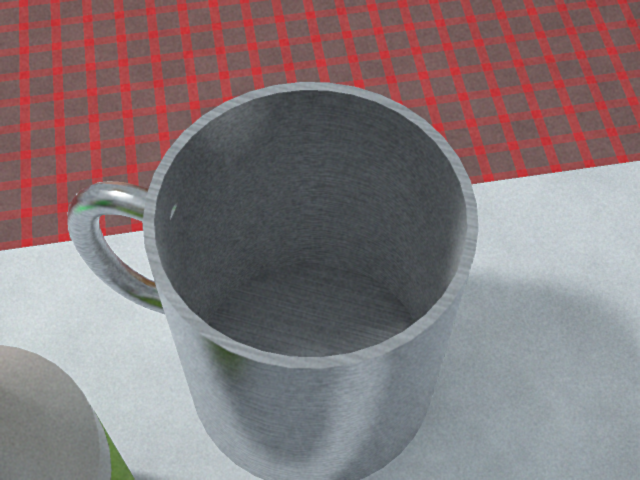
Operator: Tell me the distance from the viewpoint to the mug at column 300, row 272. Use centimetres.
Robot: 36.6 centimeters.
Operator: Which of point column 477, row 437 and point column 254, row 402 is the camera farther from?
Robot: Point column 477, row 437.
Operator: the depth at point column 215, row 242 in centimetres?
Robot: 32.2 centimeters.
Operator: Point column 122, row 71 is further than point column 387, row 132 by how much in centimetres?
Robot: 124.9 centimeters.
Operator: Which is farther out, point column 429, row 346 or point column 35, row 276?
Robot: Point column 35, row 276.
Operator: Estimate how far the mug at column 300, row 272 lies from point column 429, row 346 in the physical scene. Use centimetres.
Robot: 11.9 centimeters.
